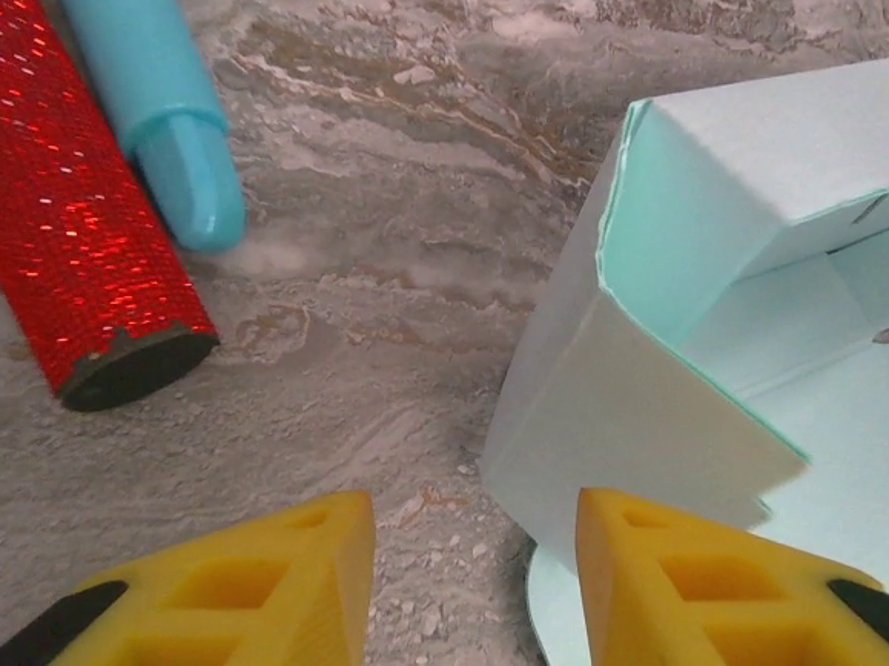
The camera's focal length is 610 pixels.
To get the tool pointing straight at the paper box located at <765, 129>, which way do I go and by how much?
Right: 5 centimetres, up: 5 centimetres
Tell me how much farther the gripper must advance to line up with the paper box located at <765, 129>.
Roughly 5 centimetres
